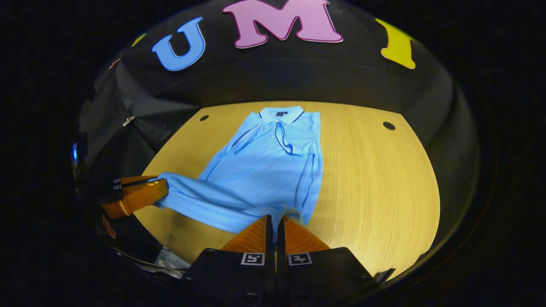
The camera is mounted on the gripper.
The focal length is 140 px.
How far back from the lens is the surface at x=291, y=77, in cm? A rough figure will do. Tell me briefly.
The z-distance from the camera to the surface at x=291, y=77 is 45 cm.

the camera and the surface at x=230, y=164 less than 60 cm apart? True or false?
True.

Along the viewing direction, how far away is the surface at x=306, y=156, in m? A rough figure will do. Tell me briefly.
In this image, the depth of the surface at x=306, y=156 is roughly 0.35 m.

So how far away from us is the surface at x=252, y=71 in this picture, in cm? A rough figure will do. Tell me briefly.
From where the picture was taken, the surface at x=252, y=71 is about 44 cm away.

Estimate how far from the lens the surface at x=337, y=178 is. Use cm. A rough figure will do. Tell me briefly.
Relative to the camera, the surface at x=337, y=178 sits at a depth of 29 cm.

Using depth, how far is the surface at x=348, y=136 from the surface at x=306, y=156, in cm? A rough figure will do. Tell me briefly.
Measured point to point, the surface at x=348, y=136 and the surface at x=306, y=156 are 17 cm apart.

